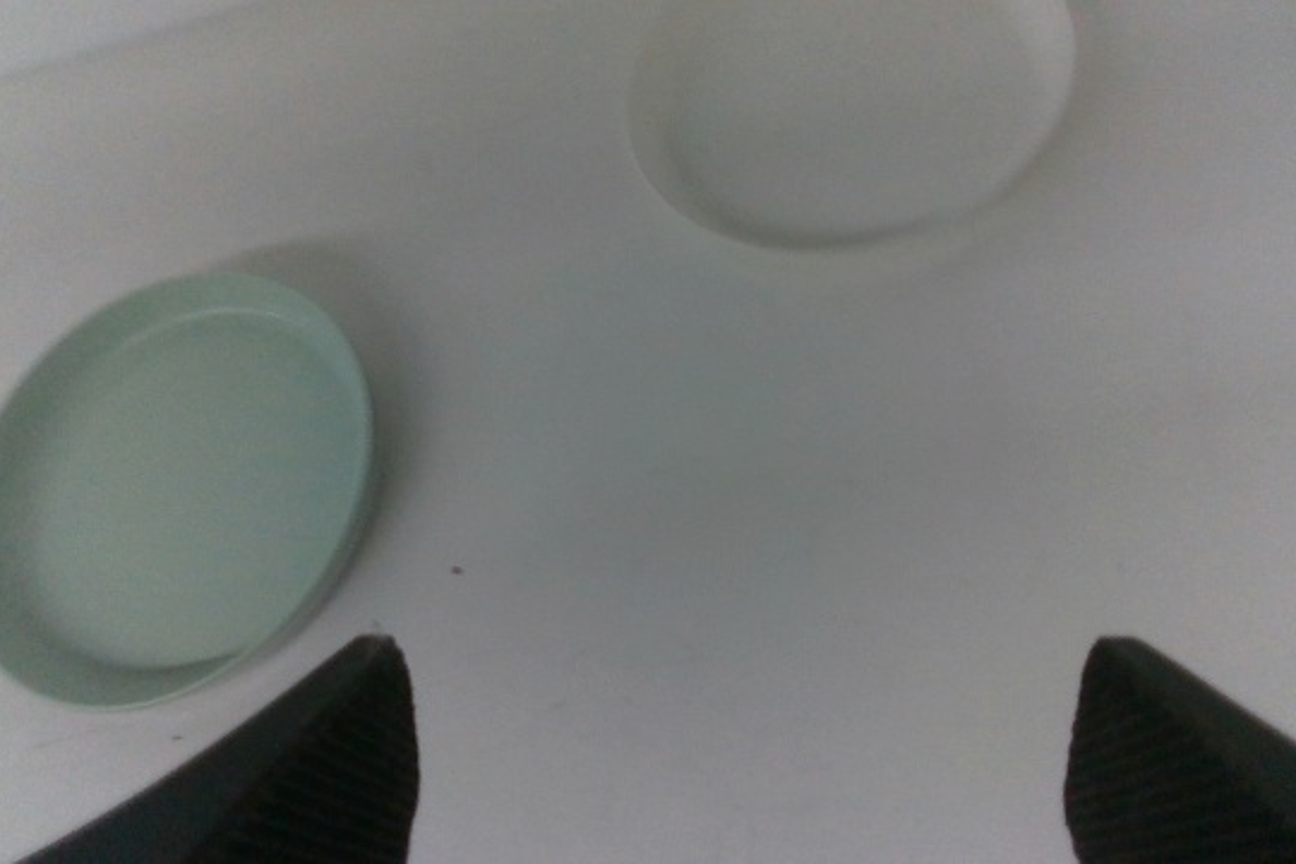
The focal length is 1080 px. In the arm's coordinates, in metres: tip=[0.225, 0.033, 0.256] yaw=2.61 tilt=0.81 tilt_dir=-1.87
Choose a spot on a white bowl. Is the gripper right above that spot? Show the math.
White bowl: pixel (858, 109)
Going straight down, the gripper lands at: (894, 862)
Error right in the image ≈ 0.008 m (measured parallel to the ground, though from here the point appears left of the landing spot)
Error up in the image ≈ 0.298 m
Image right, in the arm's axes = (cos(yaw), sin(yaw)) = (cos(2.61), sin(2.61)) = (-0.862, 0.507)
Image up, in the arm's axes = (-sin(yaw), cos(yaw)) = (-0.507, -0.862)
Move = error right × image right + error up × image up = 0.008 × (-0.862, 0.507) + 0.298 × (-0.507, -0.862) = (-0.158, -0.253) m
Goal = tip + move = (0.225, 0.033) + (-0.158, -0.253) = (0.067, -0.220) m
Length of the move = √((-0.158)² + (-0.253)²) = 0.298 m
Lined up (within 0.02 m)? 0.298 ≥ 0.02, so no
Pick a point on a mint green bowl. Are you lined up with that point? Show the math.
Mint green bowl: pixel (166, 488)
Going straight down, the gripper lands at: (894, 862)
Error right in the image ≈ -0.296 m
Error up in the image ≈ 0.152 m
Image right, in the arm's axes = (cos(yaw), sin(yaw)) = (cos(2.61), sin(2.61)) = (-0.862, 0.507)
Image up, in the arm's axes = (-sin(yaw), cos(yaw)) = (-0.507, -0.862)
Move = error right × image right + error up × image up = -0.296 × (-0.862, 0.507) + 0.152 × (-0.507, -0.862) = (0.178, -0.281) m
Goal = tip + move = (0.225, 0.033) + (0.178, -0.281) = (0.403, -0.248) m
Length of the move = √(0.178² + (-0.281)²) = 0.333 m
Lined up (within 0.02 m)? 0.333 ≥ 0.02, so no
